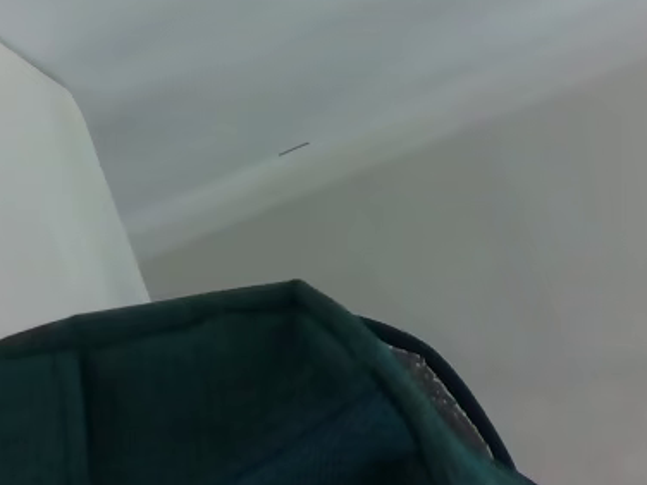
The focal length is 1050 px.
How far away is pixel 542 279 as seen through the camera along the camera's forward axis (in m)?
1.496

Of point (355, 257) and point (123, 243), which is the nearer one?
point (123, 243)

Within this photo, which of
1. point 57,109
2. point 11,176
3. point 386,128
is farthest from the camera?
point 386,128

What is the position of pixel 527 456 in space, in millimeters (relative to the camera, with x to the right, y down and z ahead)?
(280, 297, 1513)

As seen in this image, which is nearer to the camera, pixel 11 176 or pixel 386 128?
pixel 11 176

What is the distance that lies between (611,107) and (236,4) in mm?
861

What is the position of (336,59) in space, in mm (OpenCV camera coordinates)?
(12, -168, 961)

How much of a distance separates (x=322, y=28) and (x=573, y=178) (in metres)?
0.719

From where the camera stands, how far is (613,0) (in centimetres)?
109.8

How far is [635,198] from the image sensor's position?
4.859 ft

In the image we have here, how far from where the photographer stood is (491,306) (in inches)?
59.22

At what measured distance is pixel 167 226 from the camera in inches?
55.03

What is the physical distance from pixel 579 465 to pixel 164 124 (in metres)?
0.841

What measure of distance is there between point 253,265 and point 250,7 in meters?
0.795

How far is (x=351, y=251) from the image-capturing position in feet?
4.991

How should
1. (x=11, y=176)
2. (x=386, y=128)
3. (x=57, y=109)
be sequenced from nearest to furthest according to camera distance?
1. (x=11, y=176)
2. (x=57, y=109)
3. (x=386, y=128)

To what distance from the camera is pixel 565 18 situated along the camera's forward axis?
1092 mm

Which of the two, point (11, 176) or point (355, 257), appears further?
point (355, 257)

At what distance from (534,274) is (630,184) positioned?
176 mm

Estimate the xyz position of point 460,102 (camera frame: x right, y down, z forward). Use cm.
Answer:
(16.7, -17.3, 130.6)

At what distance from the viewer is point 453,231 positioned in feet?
4.945

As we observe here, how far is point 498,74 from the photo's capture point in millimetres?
1241

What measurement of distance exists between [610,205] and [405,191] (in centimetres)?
27.5
